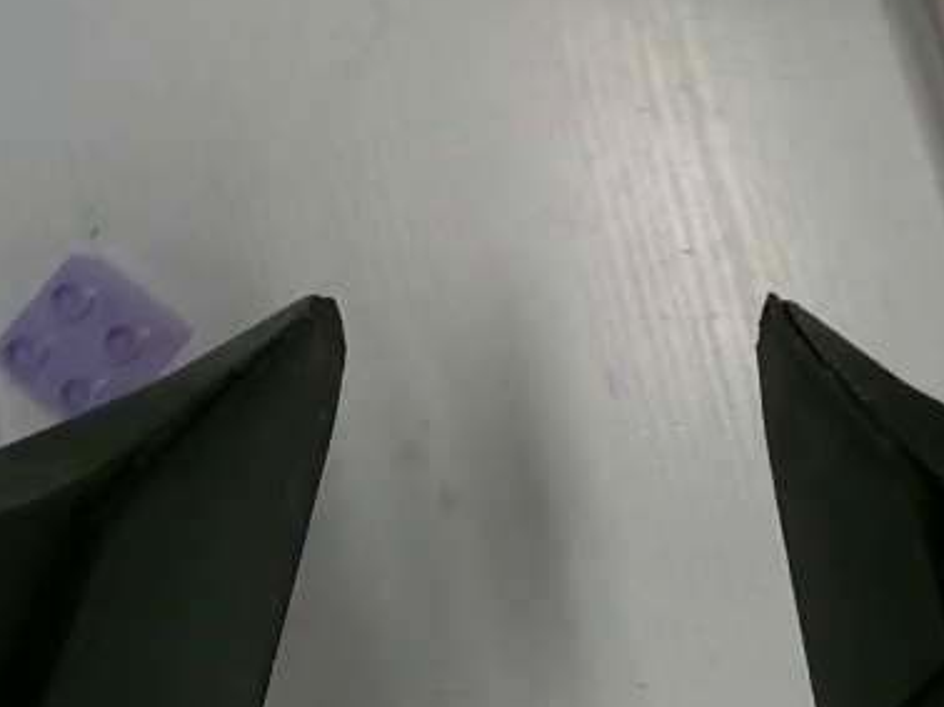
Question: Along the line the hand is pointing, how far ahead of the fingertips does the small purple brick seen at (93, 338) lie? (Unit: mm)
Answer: 44 millimeters

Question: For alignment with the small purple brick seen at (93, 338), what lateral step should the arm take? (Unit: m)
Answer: left 0.115 meters

